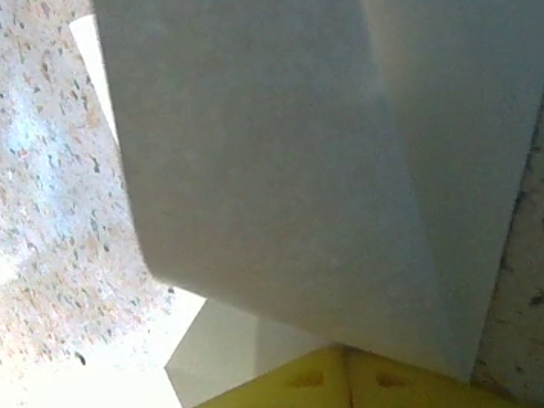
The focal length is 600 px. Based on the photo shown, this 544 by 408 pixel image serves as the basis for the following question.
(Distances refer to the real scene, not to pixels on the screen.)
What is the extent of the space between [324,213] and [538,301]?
29 millimetres

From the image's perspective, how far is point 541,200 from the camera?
0.199 ft

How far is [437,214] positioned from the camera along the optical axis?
69 millimetres

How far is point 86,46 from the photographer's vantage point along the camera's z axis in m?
0.123

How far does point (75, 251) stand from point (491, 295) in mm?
121

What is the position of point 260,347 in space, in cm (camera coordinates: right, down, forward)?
(-0.2, 2.4, 10.5)

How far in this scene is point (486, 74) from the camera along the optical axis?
59mm

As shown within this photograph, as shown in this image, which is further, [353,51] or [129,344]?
[129,344]

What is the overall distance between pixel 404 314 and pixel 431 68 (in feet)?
0.107

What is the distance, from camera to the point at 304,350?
0.095 metres

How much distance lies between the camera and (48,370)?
0.714ft

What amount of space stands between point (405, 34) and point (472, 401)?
4.5 cm

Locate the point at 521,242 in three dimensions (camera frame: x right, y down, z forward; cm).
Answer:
(2.8, 0.4, 6.4)

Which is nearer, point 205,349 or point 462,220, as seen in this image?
point 462,220

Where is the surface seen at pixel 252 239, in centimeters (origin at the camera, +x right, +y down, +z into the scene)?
(-0.3, 0.5, 9.2)

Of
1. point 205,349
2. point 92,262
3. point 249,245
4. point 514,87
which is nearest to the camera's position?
point 514,87

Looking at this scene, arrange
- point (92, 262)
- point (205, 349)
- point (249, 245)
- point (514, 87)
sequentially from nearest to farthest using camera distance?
point (514, 87) < point (249, 245) < point (205, 349) < point (92, 262)

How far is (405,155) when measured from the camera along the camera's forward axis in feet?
0.228

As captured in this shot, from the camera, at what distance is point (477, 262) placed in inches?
2.69

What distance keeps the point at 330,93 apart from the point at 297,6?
0.011m

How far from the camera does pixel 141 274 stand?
138 millimetres

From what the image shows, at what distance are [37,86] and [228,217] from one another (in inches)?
3.06

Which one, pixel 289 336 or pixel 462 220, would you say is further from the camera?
pixel 289 336
